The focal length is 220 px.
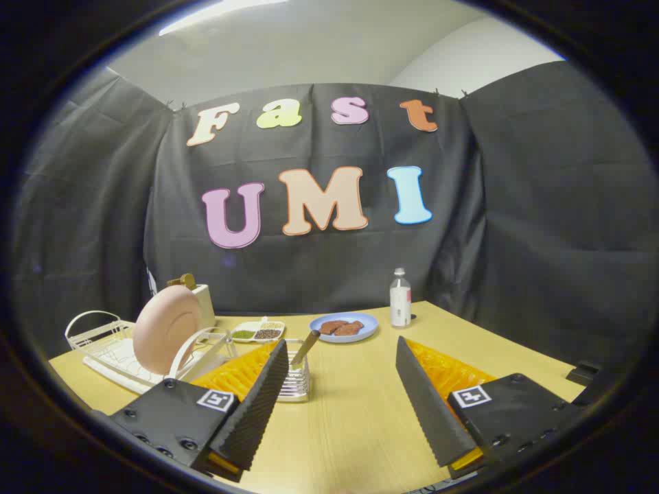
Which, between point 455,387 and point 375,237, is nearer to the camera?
point 455,387

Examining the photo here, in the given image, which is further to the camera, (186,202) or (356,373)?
(186,202)

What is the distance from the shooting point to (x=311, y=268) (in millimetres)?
926

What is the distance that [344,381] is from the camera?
353 millimetres

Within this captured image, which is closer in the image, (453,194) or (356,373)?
(356,373)

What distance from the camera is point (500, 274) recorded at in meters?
0.760

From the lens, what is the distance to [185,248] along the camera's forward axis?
923mm

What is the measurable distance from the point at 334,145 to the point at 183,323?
976mm

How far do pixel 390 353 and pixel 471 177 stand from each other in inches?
37.48

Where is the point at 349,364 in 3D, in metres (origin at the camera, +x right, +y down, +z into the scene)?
(0.039, 0.290, 0.421)

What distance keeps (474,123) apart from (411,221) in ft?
2.445

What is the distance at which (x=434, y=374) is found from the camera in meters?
0.087

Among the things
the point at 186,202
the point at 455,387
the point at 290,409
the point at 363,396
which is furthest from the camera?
the point at 186,202

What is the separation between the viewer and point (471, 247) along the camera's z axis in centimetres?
85.1

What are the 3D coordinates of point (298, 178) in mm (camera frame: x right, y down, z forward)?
(-137, -346, 937)

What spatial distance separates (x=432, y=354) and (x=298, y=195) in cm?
91.0

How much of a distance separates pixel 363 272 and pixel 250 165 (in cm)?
75.4

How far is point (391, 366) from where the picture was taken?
1.290 ft

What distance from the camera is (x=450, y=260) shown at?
861 millimetres

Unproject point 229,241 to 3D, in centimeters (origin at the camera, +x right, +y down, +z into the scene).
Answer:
(-44.6, -3.3, 93.5)

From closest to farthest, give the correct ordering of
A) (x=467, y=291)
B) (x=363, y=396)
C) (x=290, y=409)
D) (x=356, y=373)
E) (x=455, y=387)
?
(x=455, y=387)
(x=290, y=409)
(x=363, y=396)
(x=356, y=373)
(x=467, y=291)

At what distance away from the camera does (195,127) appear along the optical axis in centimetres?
95.2

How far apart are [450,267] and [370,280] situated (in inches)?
14.03
